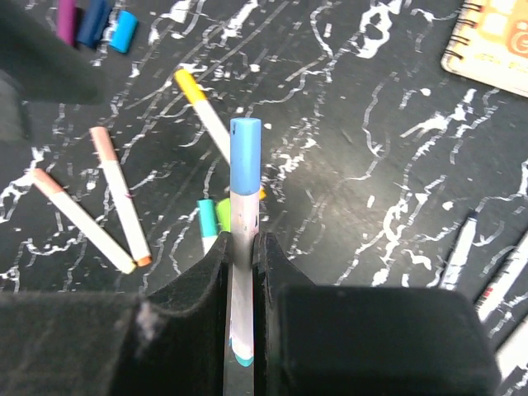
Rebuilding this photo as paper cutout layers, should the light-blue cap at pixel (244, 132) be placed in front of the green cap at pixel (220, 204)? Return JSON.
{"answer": "yes"}
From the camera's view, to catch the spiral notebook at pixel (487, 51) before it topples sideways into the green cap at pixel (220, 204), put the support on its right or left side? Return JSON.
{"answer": "left"}
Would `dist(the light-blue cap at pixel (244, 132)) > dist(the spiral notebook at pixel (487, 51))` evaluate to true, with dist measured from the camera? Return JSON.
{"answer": "no"}
